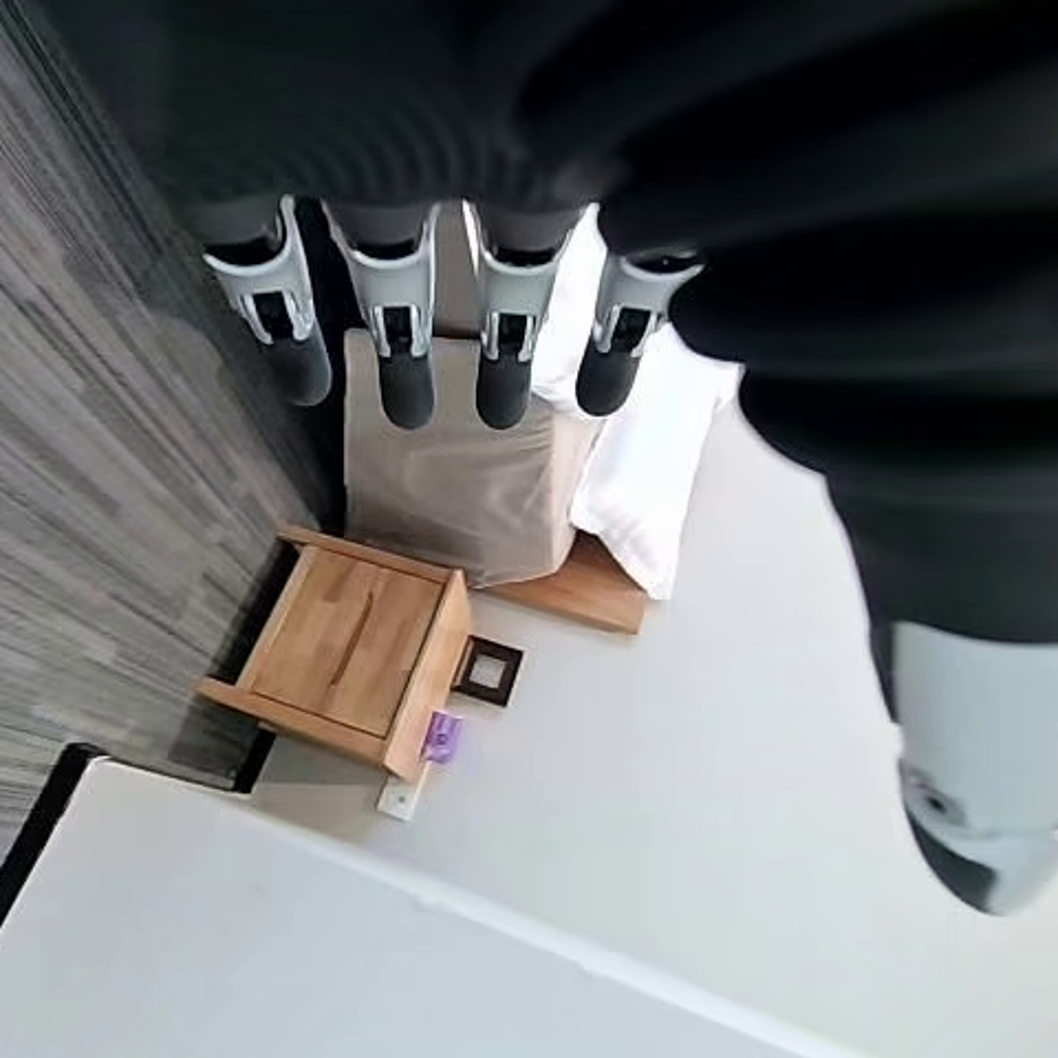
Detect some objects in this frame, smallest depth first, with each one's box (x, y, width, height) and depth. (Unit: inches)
- wooden nightstand: [198, 527, 271, 253], 52.1 in
- purple box: [421, 712, 42, 51], 57.2 in
- white pillow: [569, 326, 172, 274], 57.4 in
- white power outlet: [377, 763, 55, 59], 58.3 in

